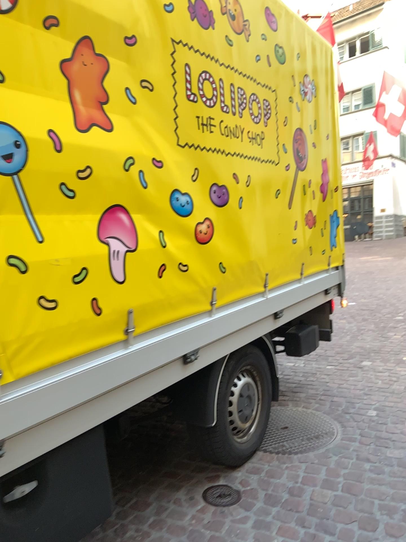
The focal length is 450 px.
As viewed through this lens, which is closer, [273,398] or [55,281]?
[55,281]

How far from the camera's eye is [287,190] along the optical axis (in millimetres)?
2926

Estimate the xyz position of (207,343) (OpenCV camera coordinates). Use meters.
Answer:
(0.02, 0.35, 2.16)

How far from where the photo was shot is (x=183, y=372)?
6.57ft

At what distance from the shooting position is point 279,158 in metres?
2.81

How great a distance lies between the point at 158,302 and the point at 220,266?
0.50m

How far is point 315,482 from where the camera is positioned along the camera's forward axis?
2371mm

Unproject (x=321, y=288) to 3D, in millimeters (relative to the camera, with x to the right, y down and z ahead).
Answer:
(930, 146, 3578)

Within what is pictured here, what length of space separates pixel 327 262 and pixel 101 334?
2577mm

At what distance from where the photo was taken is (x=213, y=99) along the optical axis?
7.11ft

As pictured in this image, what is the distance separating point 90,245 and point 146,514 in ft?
4.67

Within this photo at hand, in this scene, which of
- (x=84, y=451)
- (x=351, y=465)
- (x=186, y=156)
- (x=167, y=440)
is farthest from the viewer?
(x=167, y=440)

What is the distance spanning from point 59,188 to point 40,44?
44cm

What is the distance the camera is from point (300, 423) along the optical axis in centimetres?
308

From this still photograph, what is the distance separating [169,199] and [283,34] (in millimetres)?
1694

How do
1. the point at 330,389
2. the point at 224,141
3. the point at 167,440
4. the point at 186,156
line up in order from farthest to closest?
the point at 330,389 → the point at 167,440 → the point at 224,141 → the point at 186,156

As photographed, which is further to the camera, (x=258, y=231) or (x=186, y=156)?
(x=258, y=231)

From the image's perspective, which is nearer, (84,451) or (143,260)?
(84,451)

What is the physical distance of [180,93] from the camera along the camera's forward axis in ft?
6.40

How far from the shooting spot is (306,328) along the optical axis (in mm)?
3535

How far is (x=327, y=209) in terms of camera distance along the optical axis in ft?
12.1

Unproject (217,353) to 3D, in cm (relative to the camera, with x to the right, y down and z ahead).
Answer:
(7, 42, 226)

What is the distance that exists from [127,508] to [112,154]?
1.71 metres
